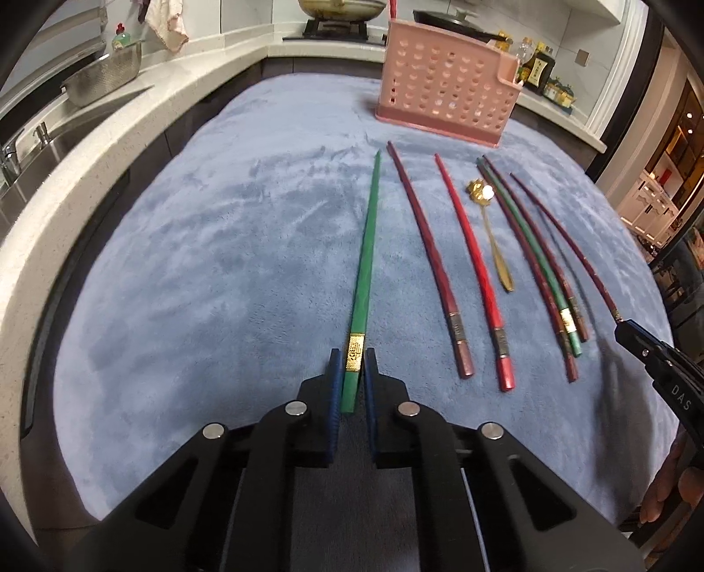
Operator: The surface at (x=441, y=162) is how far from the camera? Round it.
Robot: ~25 cm
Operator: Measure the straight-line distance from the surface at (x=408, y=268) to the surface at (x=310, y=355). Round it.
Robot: ~8 cm
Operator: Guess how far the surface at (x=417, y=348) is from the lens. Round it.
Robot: ~14 cm
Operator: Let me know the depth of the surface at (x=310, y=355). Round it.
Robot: ~14 cm
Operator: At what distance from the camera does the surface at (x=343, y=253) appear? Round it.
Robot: ~17 cm
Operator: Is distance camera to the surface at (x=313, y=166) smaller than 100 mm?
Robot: nope
